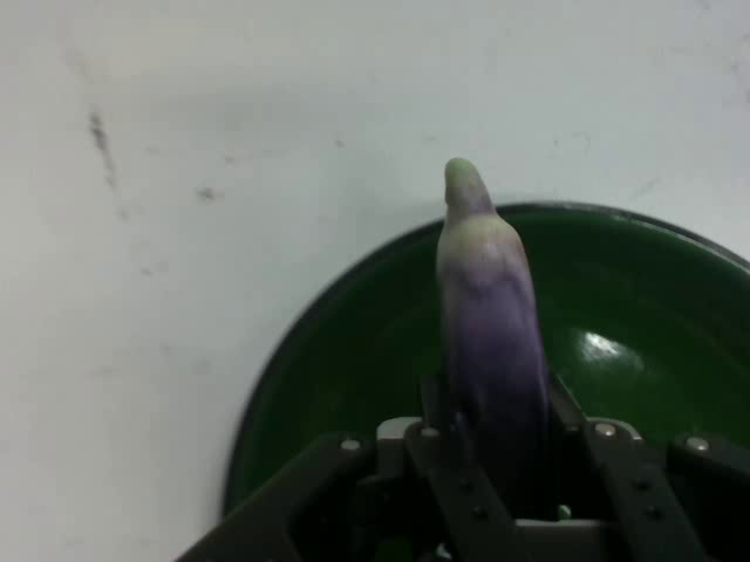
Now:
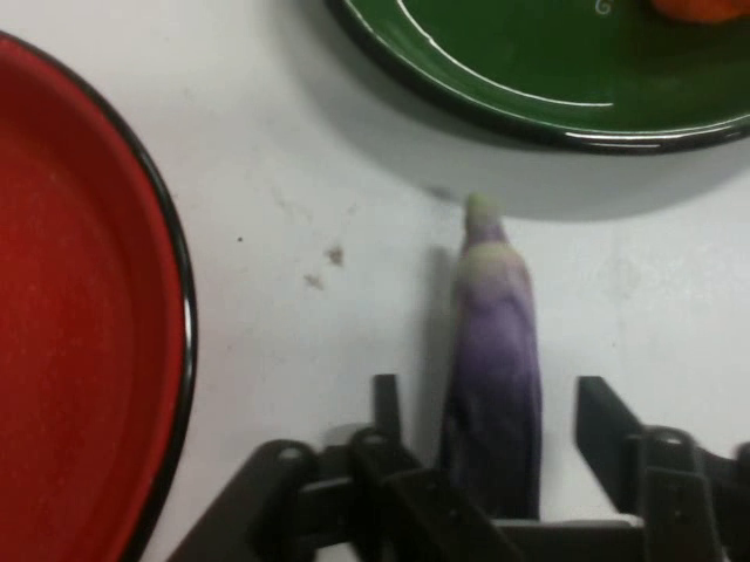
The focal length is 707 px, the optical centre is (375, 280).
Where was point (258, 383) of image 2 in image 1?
out of view
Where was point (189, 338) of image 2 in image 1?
out of view
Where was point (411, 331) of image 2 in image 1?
out of view
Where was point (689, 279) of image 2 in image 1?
out of view
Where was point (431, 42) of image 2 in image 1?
out of view
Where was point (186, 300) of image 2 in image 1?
out of view
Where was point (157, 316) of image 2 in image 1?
out of view
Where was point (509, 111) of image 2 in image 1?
out of view
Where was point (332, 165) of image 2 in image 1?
out of view
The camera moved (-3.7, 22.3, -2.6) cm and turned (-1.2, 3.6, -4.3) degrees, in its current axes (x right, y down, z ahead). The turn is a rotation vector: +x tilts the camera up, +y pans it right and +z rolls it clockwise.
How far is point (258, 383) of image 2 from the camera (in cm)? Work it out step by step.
Same point in image 1: out of view, so can't triangulate
Estimated depth ≈ 21.9 cm
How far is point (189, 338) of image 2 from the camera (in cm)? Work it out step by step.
Same point in image 1: out of view, so can't triangulate
Estimated depth ≈ 19.9 cm
